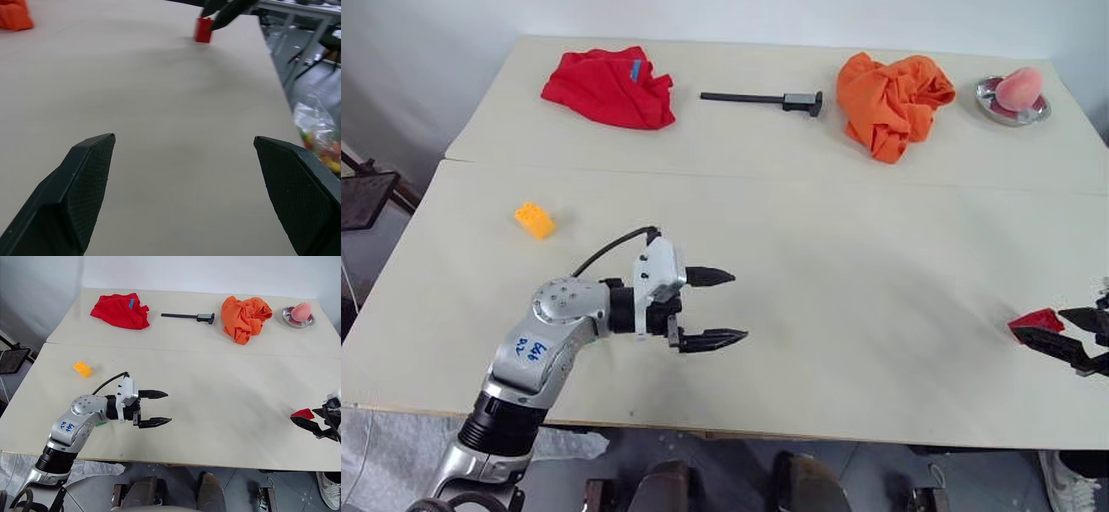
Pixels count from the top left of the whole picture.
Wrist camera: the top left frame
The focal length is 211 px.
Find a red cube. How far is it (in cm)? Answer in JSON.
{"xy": [202, 29], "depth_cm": 42.3}
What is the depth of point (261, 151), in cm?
9.8
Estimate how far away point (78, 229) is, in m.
0.062
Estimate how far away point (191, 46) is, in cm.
41.9
